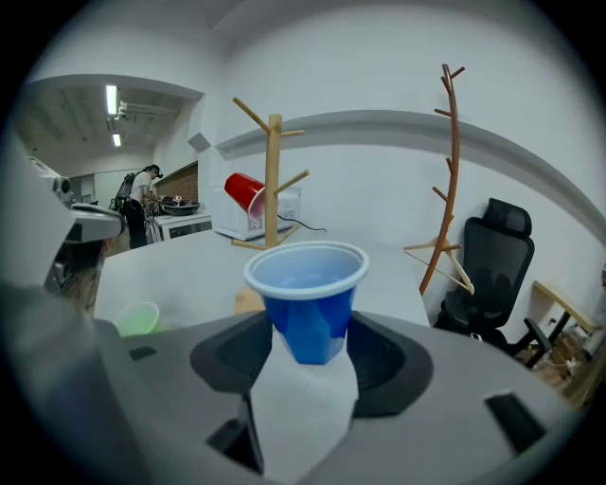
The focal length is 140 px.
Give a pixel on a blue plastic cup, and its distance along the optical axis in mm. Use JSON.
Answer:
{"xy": [308, 297], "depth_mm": 67}

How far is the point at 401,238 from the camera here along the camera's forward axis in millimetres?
801

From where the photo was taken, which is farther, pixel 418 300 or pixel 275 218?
pixel 418 300

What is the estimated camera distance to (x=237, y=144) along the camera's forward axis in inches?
48.72

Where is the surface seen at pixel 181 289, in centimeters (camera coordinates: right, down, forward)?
(-30.9, 11.9, 26.6)

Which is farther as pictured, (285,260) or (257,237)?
(257,237)

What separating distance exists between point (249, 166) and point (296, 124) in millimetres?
632

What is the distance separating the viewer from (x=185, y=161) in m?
1.778

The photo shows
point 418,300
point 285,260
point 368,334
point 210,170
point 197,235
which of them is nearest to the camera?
point 368,334

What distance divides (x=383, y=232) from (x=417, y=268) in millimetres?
298

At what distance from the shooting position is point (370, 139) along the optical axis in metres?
0.748

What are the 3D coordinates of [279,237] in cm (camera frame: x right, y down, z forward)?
(-14.8, -1.5, 70.9)

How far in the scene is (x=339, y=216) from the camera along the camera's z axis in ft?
3.144

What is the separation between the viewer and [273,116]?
0.175 metres

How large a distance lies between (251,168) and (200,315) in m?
1.375

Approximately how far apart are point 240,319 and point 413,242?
974 millimetres

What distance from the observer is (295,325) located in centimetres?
8.1

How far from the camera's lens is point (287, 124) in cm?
87.5
